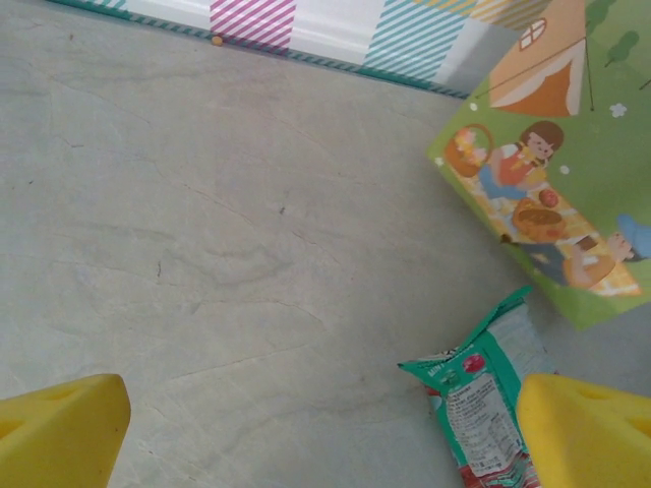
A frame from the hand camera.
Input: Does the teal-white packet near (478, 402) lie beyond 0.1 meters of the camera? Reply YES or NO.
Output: YES
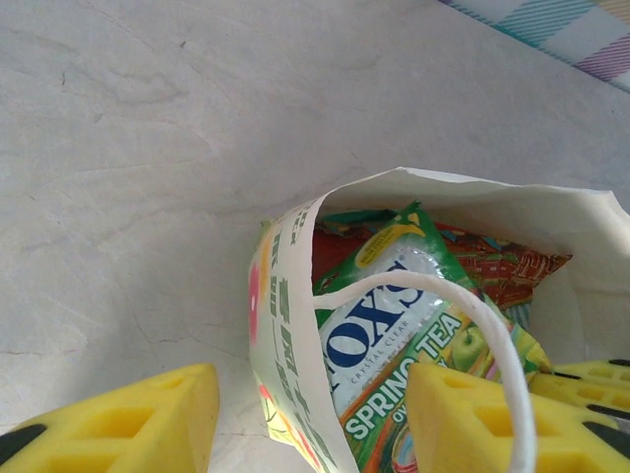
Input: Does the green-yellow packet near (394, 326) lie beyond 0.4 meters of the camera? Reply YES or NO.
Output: NO
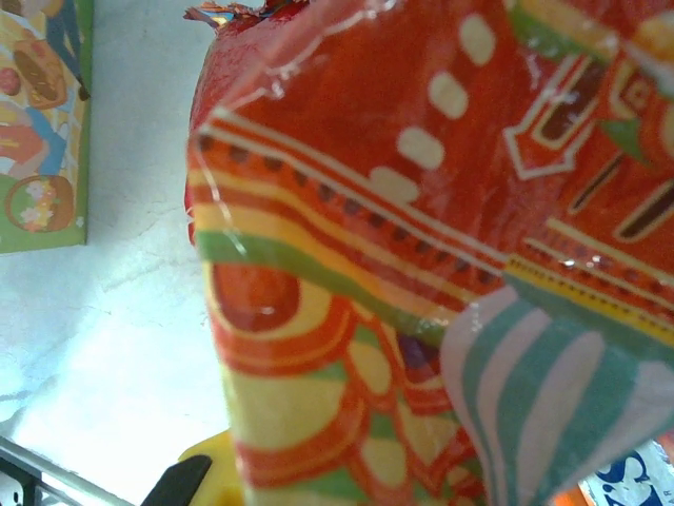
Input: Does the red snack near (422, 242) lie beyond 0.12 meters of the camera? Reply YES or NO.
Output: NO
